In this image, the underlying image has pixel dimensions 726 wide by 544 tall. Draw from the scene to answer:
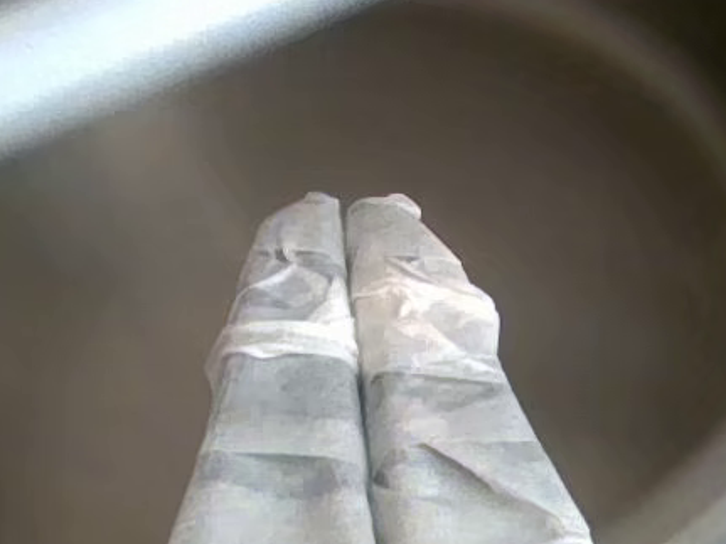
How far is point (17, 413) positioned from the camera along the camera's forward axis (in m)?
0.339

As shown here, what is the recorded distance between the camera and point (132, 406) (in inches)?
13.45

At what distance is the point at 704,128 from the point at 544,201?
0.173 ft

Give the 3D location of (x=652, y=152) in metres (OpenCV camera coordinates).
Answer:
(0.088, -0.037, 0.348)

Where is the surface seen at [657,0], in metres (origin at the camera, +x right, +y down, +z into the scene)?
(0.088, -0.082, 0.345)

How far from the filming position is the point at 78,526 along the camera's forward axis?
31.5cm

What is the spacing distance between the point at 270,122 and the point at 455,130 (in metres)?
0.066

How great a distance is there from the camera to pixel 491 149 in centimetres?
37.4

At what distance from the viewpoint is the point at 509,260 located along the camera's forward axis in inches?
13.97

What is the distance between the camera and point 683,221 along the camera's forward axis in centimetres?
33.3

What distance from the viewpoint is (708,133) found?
0.336m

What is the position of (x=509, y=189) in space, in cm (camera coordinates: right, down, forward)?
(4.7, -2.7, 36.7)

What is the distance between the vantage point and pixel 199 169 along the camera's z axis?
38.8 cm

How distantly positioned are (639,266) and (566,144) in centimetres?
5.1

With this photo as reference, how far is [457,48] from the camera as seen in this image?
387 mm
